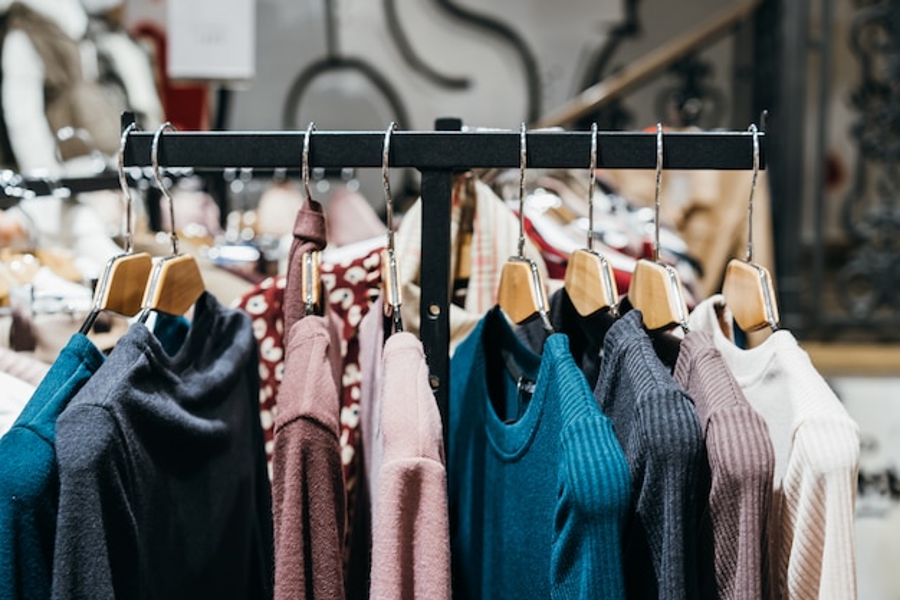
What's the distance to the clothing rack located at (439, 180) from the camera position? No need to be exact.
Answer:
About 1.2 m
